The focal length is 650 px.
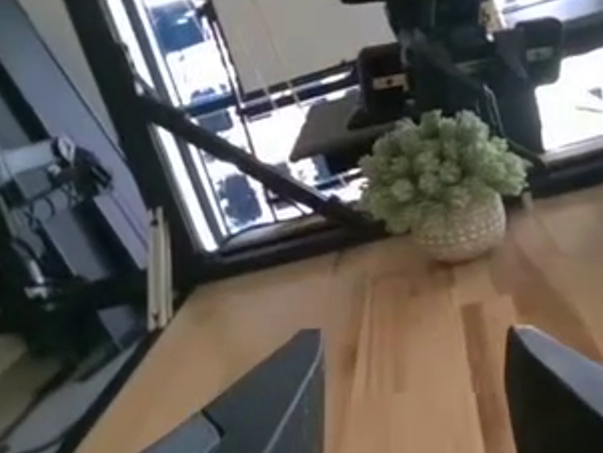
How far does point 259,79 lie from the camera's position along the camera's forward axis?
323.1 cm

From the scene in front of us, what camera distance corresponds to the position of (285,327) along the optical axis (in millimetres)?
605

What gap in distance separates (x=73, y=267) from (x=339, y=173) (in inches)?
18.10

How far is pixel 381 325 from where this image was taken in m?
0.547

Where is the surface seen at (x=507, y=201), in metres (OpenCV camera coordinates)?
(0.238, -0.029, 0.731)

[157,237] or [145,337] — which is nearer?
[145,337]

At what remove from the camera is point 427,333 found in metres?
0.507

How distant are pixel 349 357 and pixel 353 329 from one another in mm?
46

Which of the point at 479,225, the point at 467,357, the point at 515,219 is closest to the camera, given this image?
the point at 467,357

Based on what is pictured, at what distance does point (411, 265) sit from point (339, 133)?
538mm

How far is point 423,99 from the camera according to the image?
0.578 m

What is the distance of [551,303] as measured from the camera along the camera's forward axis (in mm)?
488

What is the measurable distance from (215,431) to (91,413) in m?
0.543

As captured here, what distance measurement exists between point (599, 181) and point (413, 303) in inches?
11.91

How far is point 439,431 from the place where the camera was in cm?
39.1

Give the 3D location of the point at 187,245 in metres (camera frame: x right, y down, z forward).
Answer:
(-0.136, 0.023, 0.803)

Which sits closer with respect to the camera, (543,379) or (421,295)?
(543,379)

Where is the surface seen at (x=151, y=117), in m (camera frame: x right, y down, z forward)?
(-0.165, -0.121, 0.742)

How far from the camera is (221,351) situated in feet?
1.978

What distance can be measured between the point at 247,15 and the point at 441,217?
2.748 metres

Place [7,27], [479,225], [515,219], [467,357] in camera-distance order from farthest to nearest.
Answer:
[7,27]
[515,219]
[479,225]
[467,357]

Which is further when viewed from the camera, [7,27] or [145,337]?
[7,27]

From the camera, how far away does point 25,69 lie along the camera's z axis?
279.6cm
